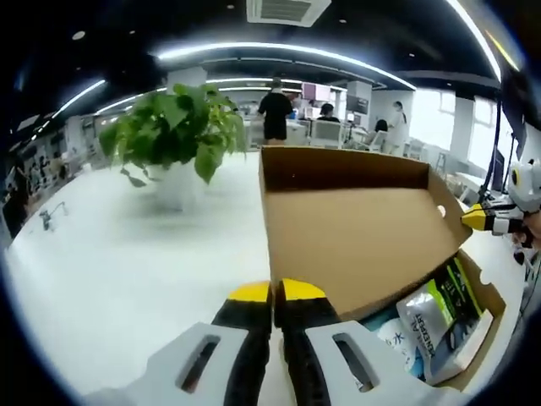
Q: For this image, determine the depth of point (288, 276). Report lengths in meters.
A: 0.141
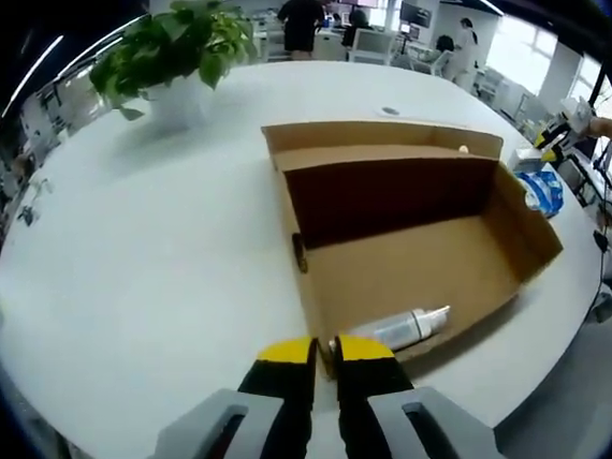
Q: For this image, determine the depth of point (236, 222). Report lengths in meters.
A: 0.258
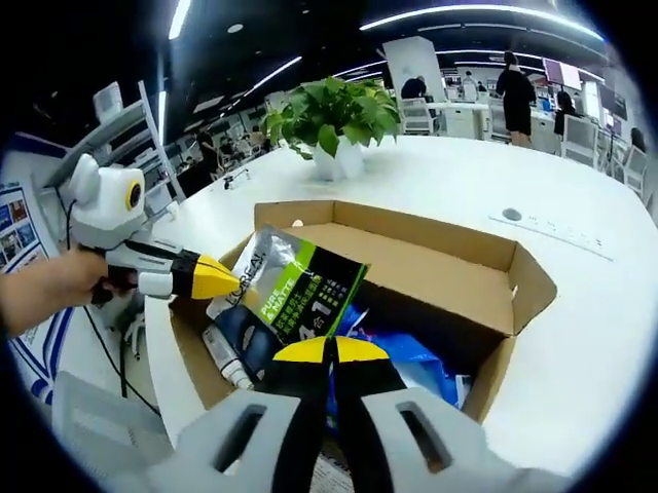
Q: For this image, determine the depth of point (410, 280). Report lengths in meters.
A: 0.164
